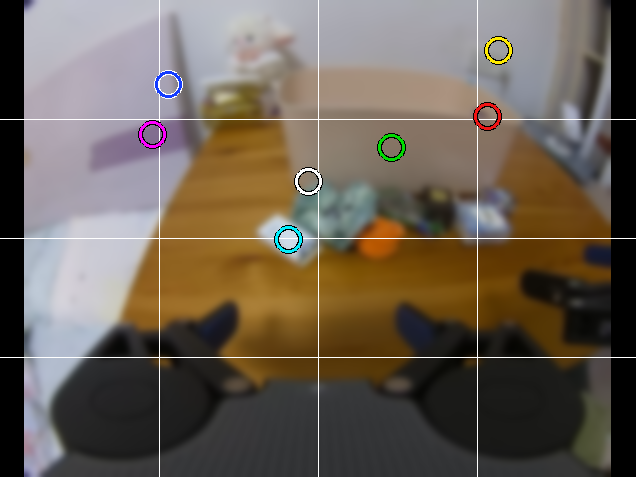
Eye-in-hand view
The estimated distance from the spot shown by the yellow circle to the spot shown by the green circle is seventy-one centimetres.
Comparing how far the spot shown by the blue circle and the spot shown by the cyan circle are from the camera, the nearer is the spot shown by the cyan circle.
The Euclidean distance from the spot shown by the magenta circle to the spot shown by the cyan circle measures sixty centimetres.
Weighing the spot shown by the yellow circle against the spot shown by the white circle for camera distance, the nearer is the spot shown by the white circle.
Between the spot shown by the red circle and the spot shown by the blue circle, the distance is sixty-eight centimetres.
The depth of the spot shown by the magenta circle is fifty-nine centimetres.
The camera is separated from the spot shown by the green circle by twenty-six centimetres.
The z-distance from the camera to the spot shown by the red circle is thirty-two centimetres.
